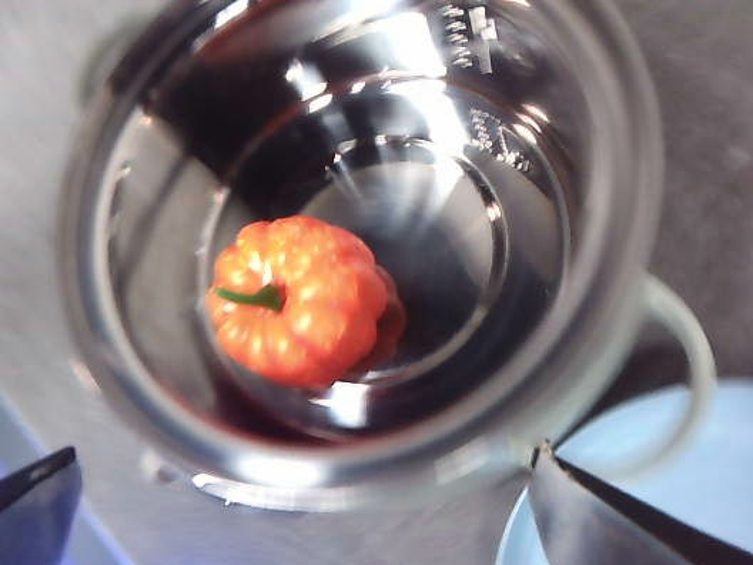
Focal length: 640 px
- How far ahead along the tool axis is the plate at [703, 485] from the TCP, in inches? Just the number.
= 5
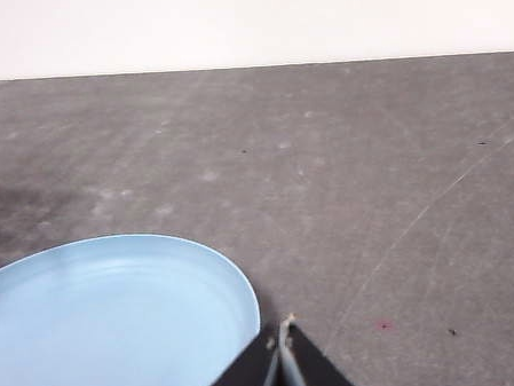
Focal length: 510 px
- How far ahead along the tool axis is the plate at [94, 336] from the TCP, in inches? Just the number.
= 6
